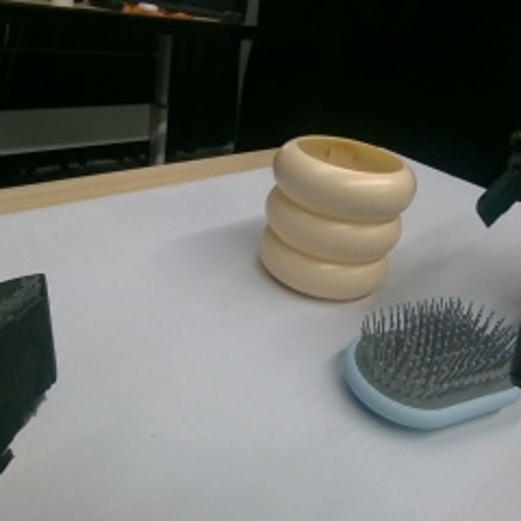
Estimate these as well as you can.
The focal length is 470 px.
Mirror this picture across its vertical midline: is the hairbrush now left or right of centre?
Left
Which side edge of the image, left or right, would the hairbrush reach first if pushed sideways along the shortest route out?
Right
